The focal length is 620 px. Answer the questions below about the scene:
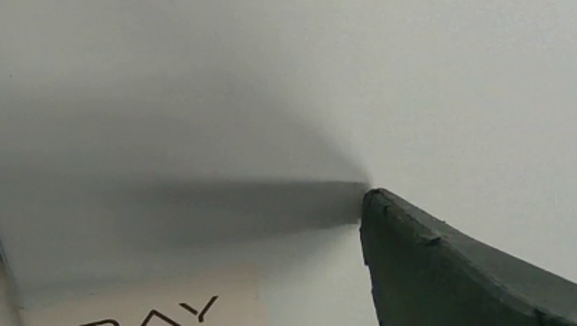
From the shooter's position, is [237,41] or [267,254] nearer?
[237,41]

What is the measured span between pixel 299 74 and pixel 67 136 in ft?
0.168

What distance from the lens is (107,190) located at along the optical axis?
131mm

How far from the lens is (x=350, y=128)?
0.473 ft

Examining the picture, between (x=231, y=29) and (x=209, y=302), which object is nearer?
(x=231, y=29)

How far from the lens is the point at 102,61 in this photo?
118mm

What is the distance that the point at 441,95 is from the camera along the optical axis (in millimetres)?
148

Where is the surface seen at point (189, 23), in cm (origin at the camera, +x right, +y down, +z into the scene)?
(-2.0, -2.8, 12.0)

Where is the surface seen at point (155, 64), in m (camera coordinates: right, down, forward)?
(-0.027, -0.020, 0.122)

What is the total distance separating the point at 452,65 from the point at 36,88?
0.092 metres

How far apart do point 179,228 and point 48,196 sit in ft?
0.103

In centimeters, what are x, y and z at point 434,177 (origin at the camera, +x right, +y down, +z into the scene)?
(3.5, 0.3, 16.0)

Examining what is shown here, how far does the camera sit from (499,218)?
0.174 metres

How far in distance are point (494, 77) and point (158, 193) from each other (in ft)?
0.271

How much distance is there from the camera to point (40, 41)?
0.366ft

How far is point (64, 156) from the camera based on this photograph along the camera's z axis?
0.124 meters

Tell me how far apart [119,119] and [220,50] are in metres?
0.025

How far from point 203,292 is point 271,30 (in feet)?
0.225

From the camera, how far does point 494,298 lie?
8.8 cm

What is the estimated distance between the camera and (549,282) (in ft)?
0.314

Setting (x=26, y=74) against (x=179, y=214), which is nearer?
(x=26, y=74)
